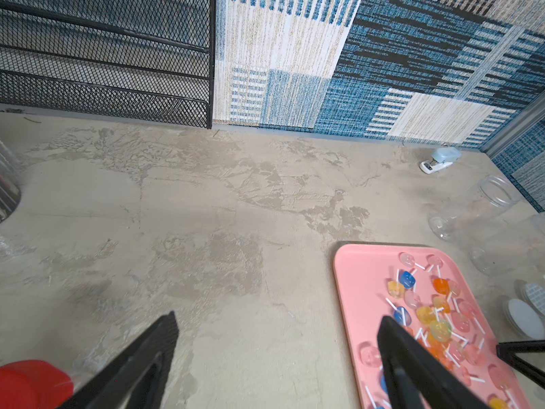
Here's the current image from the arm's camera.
forward gap from the fingertips along the tool axis to the red lid at (x=14, y=382):
11 millimetres
the red lid at (x=14, y=382) left-right offset from the gripper axis:
153 millimetres to the left
wrist frame vert delta from the tool axis to the red lid at (x=14, y=382):
62 millimetres down
